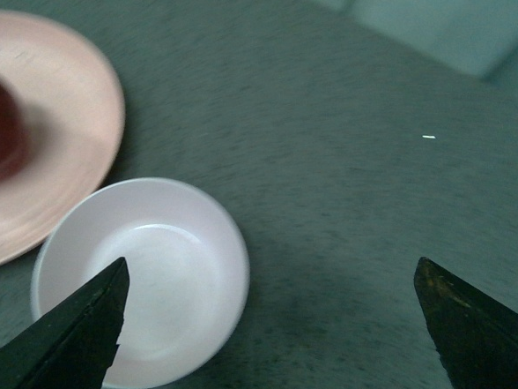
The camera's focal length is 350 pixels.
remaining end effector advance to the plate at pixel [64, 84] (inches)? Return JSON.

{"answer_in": 9.1}

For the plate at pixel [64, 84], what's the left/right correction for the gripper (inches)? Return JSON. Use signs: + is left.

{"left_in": 6.2}

